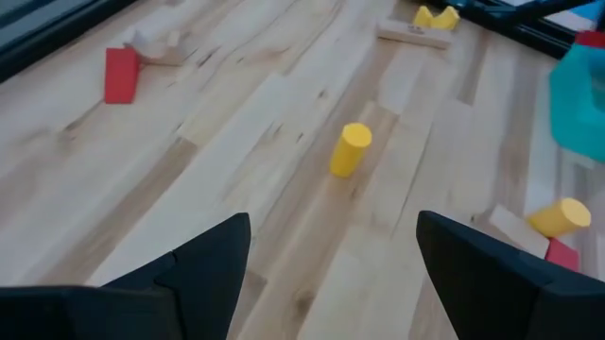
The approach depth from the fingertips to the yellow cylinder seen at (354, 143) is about 18.7 cm.
